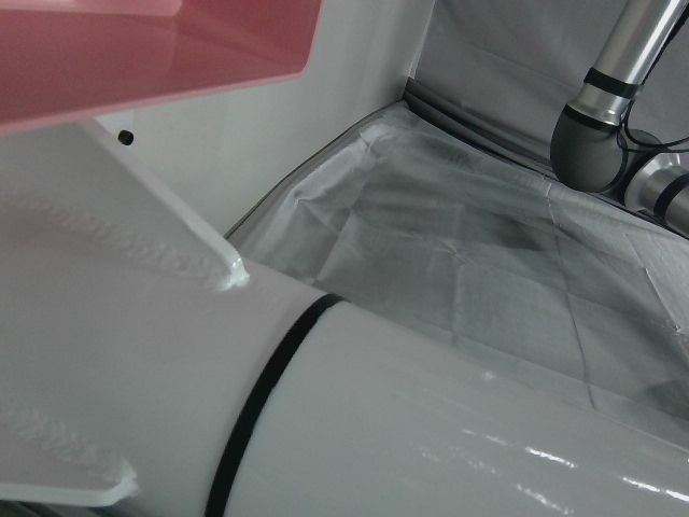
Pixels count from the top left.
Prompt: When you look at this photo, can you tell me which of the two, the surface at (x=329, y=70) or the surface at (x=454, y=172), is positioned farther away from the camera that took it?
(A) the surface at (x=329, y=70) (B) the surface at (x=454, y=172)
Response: B

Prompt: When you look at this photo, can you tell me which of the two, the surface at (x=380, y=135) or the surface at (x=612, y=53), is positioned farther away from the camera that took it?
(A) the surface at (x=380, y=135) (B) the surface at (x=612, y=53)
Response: A

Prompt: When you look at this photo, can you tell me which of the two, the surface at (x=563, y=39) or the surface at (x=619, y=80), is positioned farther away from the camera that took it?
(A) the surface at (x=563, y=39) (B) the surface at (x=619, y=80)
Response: A

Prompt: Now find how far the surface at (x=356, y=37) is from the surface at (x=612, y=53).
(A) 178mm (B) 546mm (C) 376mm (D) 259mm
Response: C

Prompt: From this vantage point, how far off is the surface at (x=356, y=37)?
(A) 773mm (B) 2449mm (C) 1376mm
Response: A

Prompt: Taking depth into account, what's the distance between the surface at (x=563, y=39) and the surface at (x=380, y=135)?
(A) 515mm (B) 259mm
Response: A

